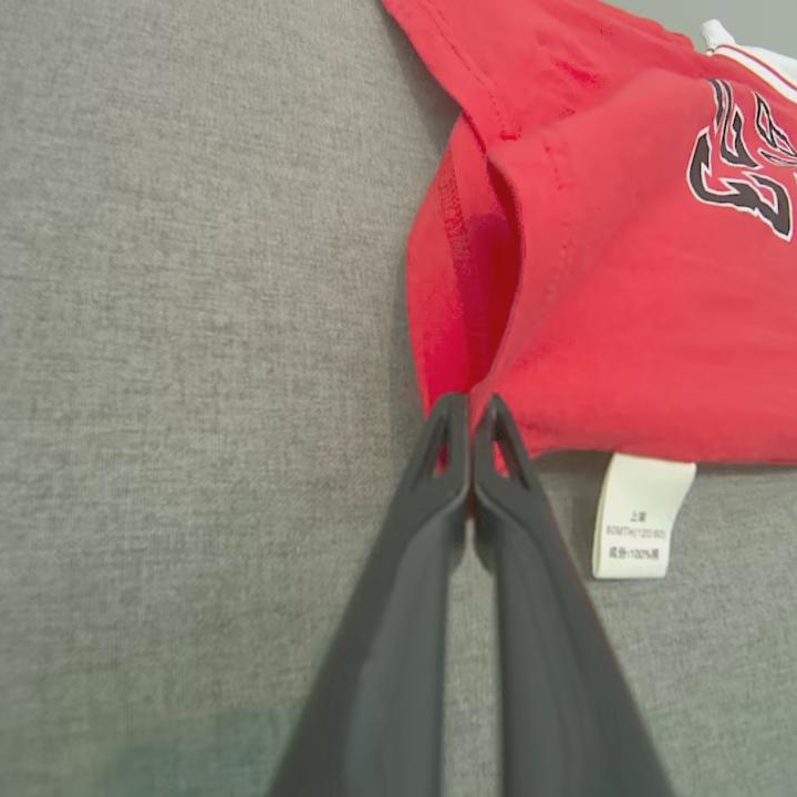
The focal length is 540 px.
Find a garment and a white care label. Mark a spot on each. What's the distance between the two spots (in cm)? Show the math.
Garment: at (686, 283), depth ≈ 19.9 cm
White care label: at (647, 483), depth ≈ 15.1 cm
Difference in the image plane ≈ 7.2 cm
Depth difference = 19.9 − 15.1 = 4.8 cm
Total distance = √(difference in the image plane² + depth difference²) = √(7.2² + 4.8²) = 8.7 cm
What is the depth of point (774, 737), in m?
0.146
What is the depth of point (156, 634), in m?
0.098
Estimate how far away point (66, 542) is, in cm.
9.7
